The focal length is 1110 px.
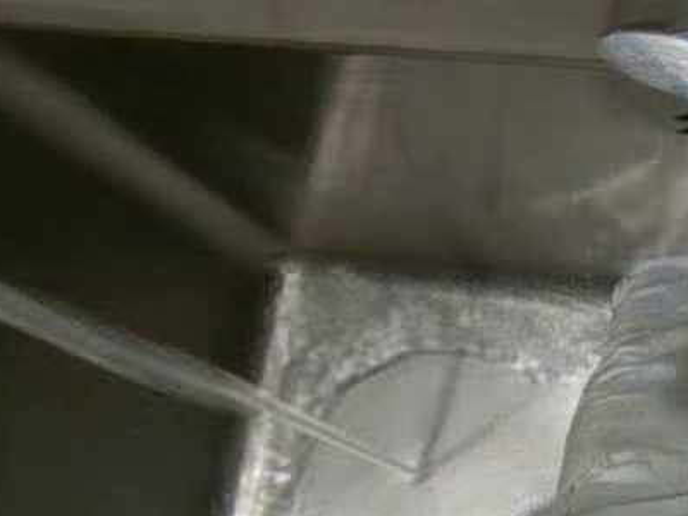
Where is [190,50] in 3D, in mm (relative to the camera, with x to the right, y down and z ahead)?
(-43, -61, 357)

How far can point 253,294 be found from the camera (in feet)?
1.79

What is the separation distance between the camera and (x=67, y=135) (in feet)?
1.42

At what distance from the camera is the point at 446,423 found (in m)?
0.51

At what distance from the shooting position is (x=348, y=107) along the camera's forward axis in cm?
36.7

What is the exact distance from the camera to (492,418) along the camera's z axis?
0.50 meters

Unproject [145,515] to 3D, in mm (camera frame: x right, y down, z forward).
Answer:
(-80, 109, 491)

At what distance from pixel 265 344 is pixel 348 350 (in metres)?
0.04

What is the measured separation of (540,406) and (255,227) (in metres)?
0.15

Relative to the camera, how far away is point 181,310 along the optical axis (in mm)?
503

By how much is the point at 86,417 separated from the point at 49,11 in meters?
0.17

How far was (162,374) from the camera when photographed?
19.52 inches

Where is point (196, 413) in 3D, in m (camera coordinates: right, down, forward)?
(-0.062, 0.070, 0.518)

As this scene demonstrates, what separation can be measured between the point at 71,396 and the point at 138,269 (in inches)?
2.27

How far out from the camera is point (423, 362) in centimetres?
52.1

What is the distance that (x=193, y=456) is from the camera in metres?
0.52

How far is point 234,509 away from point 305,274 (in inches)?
4.52

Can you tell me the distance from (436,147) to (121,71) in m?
0.10
